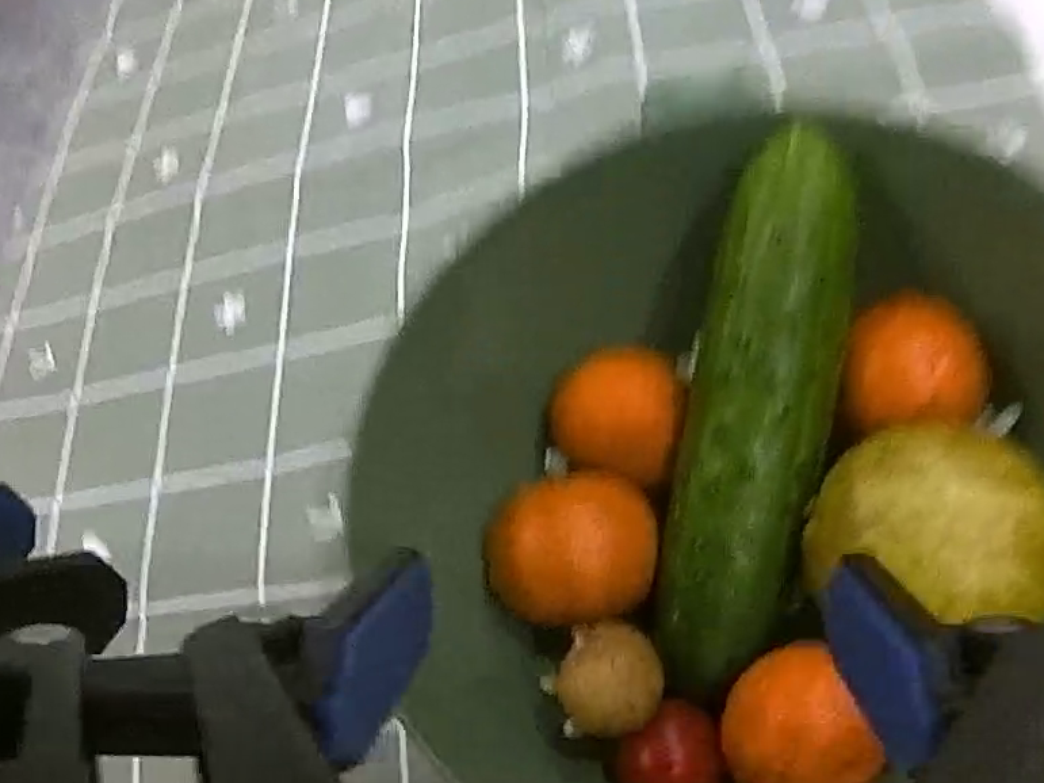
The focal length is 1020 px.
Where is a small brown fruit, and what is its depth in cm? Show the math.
Pixel: (611, 680)
Edge pixels: (555, 693), (661, 669)
Size in pixels = sqrt((661 - 555)^2 + (693 - 669)^2) = 109 px
Physical size: about 2.6 cm
Distance = focal length * physical size / size in pixels = 1020 * 2.6 / 109 = 24.3 cm
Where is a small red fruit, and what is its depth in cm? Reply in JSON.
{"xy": [669, 755], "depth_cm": 22.5}
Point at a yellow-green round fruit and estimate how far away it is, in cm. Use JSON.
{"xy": [947, 524], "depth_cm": 21.5}
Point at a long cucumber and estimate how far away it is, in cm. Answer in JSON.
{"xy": [764, 396], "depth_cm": 24.7}
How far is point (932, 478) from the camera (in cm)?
22.2
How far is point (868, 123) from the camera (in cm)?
25.6
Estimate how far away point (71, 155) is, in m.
0.455
